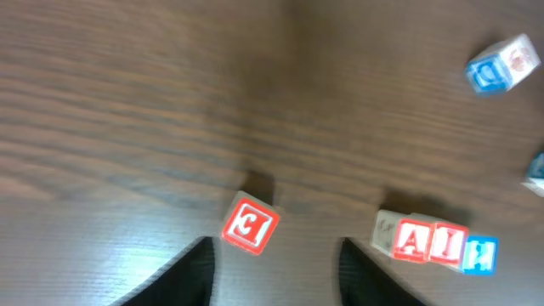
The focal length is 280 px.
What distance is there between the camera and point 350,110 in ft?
0.740

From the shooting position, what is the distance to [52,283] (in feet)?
0.607

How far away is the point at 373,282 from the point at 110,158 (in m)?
0.189

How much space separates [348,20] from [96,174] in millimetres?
224

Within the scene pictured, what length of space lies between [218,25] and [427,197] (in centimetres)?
22.4

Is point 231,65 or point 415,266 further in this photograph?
point 415,266

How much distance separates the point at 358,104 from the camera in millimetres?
227

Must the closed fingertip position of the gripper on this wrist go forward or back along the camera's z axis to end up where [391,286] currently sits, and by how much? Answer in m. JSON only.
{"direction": "back", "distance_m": 0.034}

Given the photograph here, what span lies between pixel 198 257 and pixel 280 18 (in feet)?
0.635

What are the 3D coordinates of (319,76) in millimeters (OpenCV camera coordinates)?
(35, -62, 220)

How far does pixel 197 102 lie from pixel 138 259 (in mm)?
120

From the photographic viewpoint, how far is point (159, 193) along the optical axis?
198 millimetres

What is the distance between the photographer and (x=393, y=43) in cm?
23.2

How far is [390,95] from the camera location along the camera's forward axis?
232 mm

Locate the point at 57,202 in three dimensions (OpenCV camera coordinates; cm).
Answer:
(-14.7, 3.3, 18.5)

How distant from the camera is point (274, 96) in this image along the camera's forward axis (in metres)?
0.213

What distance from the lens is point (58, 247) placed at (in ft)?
0.608

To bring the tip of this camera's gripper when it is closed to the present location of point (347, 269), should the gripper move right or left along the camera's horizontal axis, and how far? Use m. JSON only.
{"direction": "right", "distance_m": 0.023}

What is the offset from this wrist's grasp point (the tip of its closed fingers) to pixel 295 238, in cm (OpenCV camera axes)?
(1.7, 3.3, 12.2)

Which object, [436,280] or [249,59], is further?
[436,280]

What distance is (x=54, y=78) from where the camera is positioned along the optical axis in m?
0.184

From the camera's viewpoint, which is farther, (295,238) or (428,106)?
(428,106)

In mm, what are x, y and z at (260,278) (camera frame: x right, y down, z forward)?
(-11, 96, 213)

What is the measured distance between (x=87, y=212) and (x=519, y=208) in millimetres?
369

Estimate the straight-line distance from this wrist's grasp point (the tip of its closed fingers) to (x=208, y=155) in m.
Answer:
0.123
